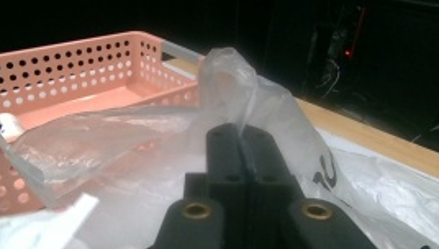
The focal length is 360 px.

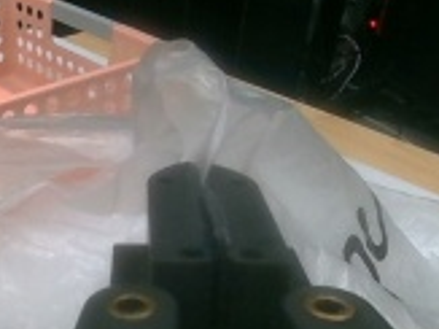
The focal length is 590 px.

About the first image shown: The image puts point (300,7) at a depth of 5 feet.
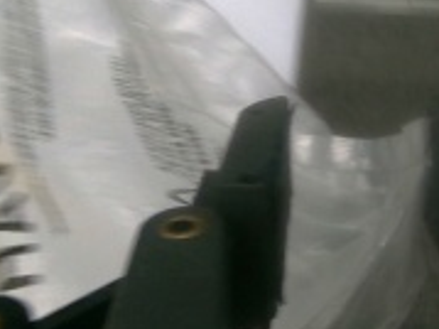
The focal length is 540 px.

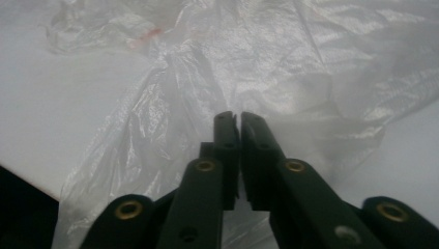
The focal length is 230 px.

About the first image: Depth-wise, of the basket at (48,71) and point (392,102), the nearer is the basket at (48,71).
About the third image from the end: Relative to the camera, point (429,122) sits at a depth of 6 feet.
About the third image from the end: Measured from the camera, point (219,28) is 5 feet away.
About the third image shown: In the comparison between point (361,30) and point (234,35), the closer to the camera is point (234,35).
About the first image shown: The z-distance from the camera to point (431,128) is 5 feet.
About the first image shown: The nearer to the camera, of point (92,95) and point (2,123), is point (2,123).
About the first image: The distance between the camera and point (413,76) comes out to 5 feet.
